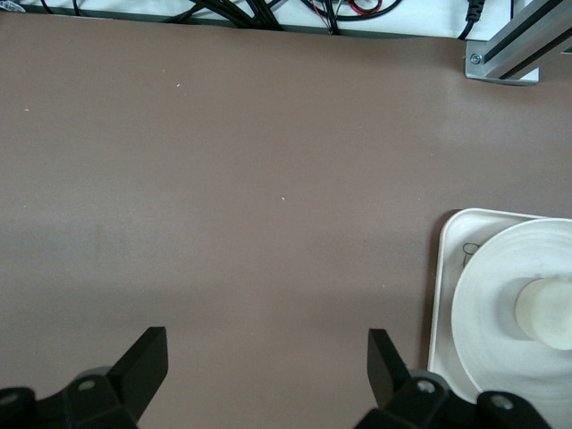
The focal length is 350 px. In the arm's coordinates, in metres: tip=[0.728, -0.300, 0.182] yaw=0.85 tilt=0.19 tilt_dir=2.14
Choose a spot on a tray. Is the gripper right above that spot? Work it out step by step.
Tray: pixel (443, 268)
Where the gripper would land: (269, 297)
Offset right in the picture ~ 0.180 m
Offset up in the picture ~ 0.025 m
Picture right, in the arm's axes = (cos(yaw), sin(yaw)) = (cos(0.85), sin(0.85)) = (0.660, 0.751)
Picture up, in the arm's axes = (-sin(yaw), cos(yaw)) = (-0.751, 0.660)
Move = offset right * picture right + offset up * picture up = 0.180 * (0.660, 0.751) + 0.025 * (-0.751, 0.660) = (0.100, 0.152) m
Goal = tip + move = (0.728, -0.300) + (0.100, 0.152) = (0.828, -0.148) m
Length of the move = sqrt(0.100**2 + 0.152**2) = 0.182 m
Lined up (within 0.02 m)? 0.182 >= 0.02, so no
